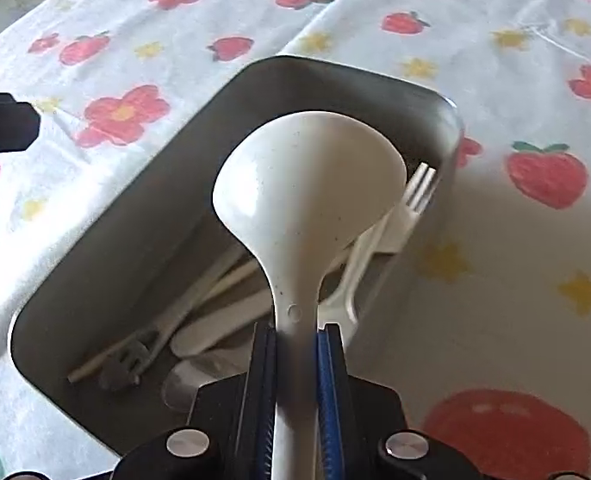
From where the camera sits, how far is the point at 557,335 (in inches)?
8.58

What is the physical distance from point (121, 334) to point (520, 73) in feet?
0.99

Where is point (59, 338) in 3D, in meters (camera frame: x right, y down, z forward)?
(-0.102, 0.044, 0.213)

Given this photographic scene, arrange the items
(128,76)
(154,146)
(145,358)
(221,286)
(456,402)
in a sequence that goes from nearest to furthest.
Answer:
(456,402)
(145,358)
(221,286)
(154,146)
(128,76)

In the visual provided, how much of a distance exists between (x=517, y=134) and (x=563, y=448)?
7.39 inches

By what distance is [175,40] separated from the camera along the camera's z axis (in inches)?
15.96

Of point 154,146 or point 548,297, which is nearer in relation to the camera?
point 548,297

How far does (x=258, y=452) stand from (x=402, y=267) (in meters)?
0.14

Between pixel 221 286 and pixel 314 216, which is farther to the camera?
pixel 221 286

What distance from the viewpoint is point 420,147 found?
0.27m

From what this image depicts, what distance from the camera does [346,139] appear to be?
5.61 inches

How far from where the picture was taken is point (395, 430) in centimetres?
8.8

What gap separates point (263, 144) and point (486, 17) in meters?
0.33

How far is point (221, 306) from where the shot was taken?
244 millimetres

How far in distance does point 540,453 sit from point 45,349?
0.21 metres

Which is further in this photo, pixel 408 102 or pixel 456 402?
pixel 408 102

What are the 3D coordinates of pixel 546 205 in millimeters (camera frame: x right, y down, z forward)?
(135, -17, 262)

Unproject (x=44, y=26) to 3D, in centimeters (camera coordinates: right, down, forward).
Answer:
(-25.9, -21.6, 46.9)

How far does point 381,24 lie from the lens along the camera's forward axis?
385 millimetres

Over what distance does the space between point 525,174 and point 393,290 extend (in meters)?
0.13

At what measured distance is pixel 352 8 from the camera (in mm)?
405

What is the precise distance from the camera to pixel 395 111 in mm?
263

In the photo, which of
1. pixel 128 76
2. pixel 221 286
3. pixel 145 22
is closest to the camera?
pixel 221 286
